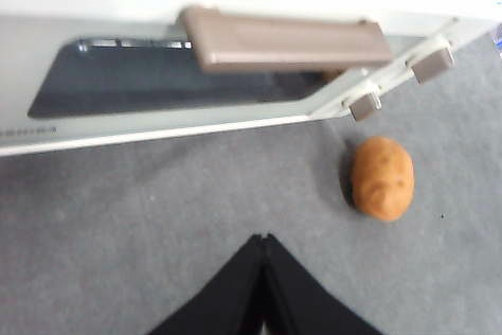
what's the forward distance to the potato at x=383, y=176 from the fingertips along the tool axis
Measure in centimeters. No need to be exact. 32 cm
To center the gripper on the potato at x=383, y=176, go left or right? Right
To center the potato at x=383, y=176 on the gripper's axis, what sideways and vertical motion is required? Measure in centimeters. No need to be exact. Right 12 cm, down 11 cm
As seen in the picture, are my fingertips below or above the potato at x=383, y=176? Below
